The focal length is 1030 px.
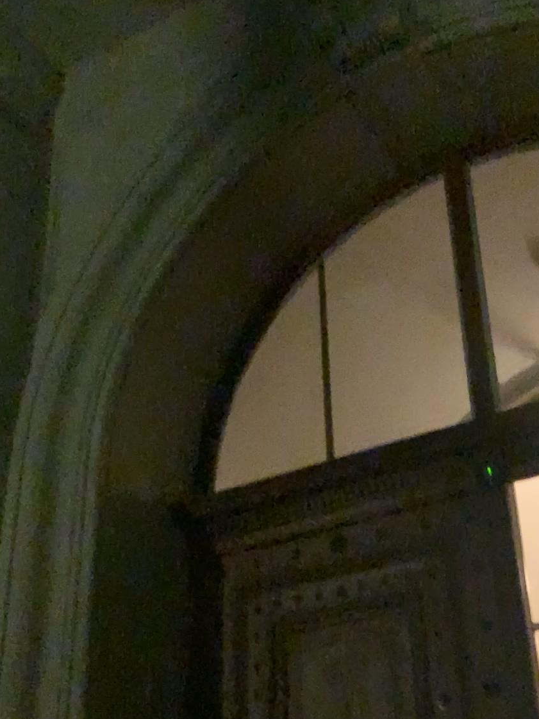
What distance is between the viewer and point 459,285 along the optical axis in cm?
379

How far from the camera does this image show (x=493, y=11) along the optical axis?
11.4 ft

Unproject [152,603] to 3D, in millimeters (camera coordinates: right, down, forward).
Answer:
(-428, 890, 3734)

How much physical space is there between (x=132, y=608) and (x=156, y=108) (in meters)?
2.00

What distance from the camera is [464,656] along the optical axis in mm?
3196

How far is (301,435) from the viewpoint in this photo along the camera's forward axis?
4.84m

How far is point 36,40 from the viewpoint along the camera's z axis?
4440mm

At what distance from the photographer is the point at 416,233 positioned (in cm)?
469

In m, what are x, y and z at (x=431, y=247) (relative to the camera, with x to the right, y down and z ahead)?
(0.74, -0.51, 4.72)

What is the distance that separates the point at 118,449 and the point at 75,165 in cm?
130

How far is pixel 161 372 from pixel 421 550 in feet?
4.06

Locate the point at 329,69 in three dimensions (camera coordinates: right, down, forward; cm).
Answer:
(22, -105, 381)

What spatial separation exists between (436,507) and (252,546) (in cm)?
74

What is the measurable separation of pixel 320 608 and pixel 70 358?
1.33 metres

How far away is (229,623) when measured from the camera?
3.75 metres

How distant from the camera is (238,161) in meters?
3.95

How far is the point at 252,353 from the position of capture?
4663mm
